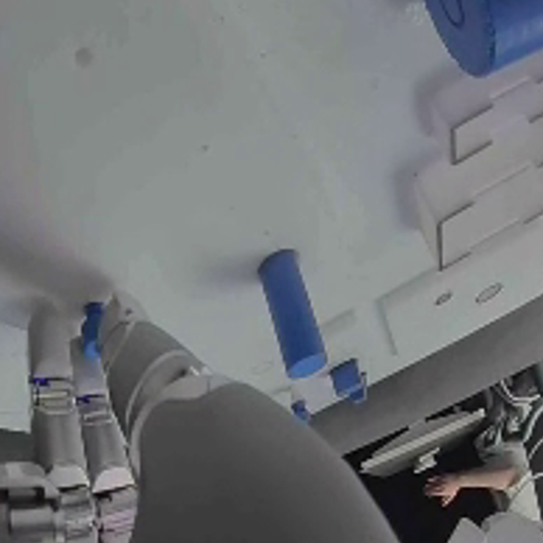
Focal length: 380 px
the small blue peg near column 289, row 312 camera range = 0.139 meters
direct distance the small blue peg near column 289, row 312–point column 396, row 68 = 0.077 meters
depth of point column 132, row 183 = 0.102 meters
